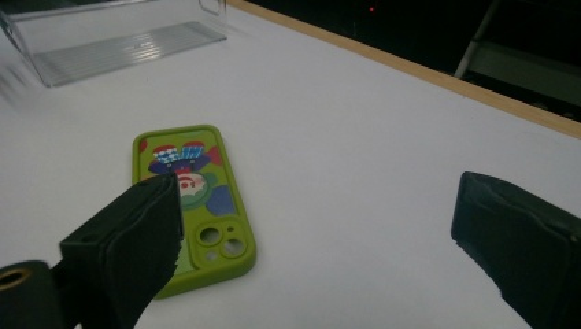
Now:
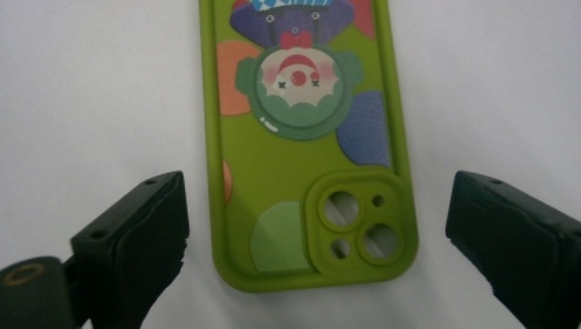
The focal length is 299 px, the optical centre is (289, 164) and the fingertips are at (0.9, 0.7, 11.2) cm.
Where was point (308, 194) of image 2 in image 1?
[190, 231]
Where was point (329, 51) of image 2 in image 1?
[199, 173]
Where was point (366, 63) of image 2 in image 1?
[218, 171]
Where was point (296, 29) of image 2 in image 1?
[182, 167]
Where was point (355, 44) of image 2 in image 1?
[212, 169]
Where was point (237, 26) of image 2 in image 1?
[152, 170]
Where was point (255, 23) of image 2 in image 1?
[161, 168]
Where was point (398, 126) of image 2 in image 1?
[239, 198]
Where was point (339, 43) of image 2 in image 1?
[204, 169]
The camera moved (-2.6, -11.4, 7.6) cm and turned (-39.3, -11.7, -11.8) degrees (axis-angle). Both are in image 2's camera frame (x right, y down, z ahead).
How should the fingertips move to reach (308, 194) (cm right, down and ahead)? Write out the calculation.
Same point in image 1: (190, 231)
Lens distortion: small
Without the rotation = (190, 231) rotated by (39.3, 11.7, 11.8) degrees = (260, -1)
Disparity in y = -1 - 194 = -195 px
Pixels from centre = -1 - 164 = -165 px
Depth = (focal length × move down - pixels from centre × move ahead) / disparity = (299 × (-11.4) - (-165) × 7.6) / (-195) = (-3408.6 - (-1254)) / (-195) = -2154.6 / (-195) = 11.0 cm
Right of the camera = (x - centre x) × depth / focal length = (308 - 289) × 11.0 / 299 = 0.7 cm
Down from the camera = (y - centre y) × depth / focal length = (194 - 164) × 11.0 / 299 = 1.1 cm
Offset = (right, down, depth) - fingertips = (0.7, 1.1, 11.0) - (0.9, 0.7, 11.2) = (-0.2, 0.4, -0.2) cm
Between the fingers? yes
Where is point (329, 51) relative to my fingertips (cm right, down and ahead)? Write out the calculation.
Same point in image 1: (199, 173)
Lens distortion: small
Without the rotation = (199, 173) rotated by (39.3, 11.7, 11.8) degrees = (275, -79)
Disparity in y = -79 - 51 = -130 px
Pixels from centre = -79 - 164 = -243 px
Depth = (focal length × move down - pixels from centre × move ahead) / disparity = (299 × (-11.4) - (-243) × 7.6) / (-130) = (-3408.6 - (-1846.8)) / (-130) = -1561.8 / (-130) = 12.0 cm
Right of the camera = (x - centre x) × depth / focal length = (329 - 289) × 12.0 / 299 = 1.6 cm
Down from the camera = (y - centre y) × depth / focal length = (51 - 164) × 12.0 / 299 = -4.5 cm
Offset = (right, down, depth) - fingertips = (1.6, -4.5, 12.0) - (0.9, 0.7, 11.2) = (0.7, -5.2, 0.8) cm
Between the fingers? no
